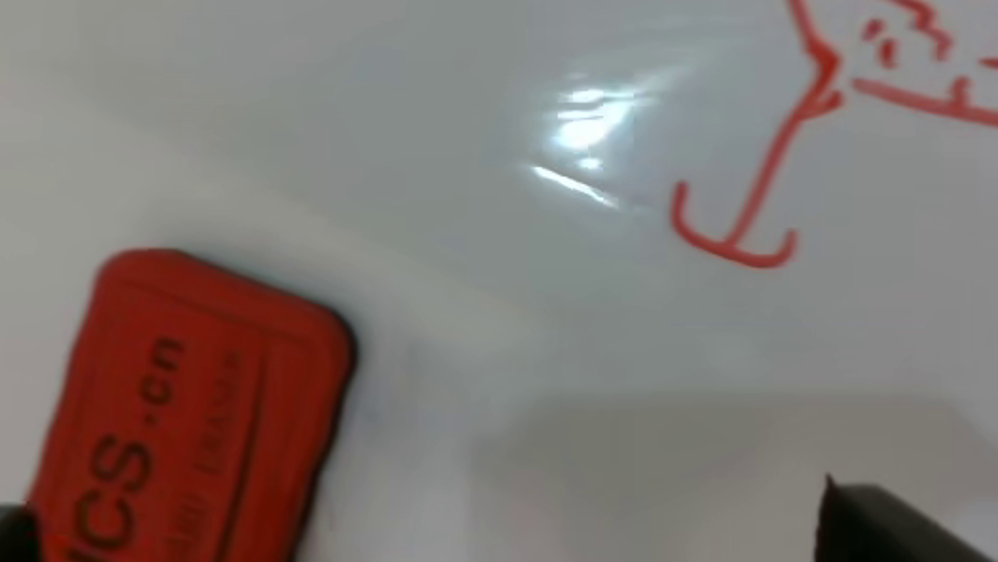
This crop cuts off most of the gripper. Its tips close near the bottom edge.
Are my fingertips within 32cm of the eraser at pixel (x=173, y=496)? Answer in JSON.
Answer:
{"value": true}
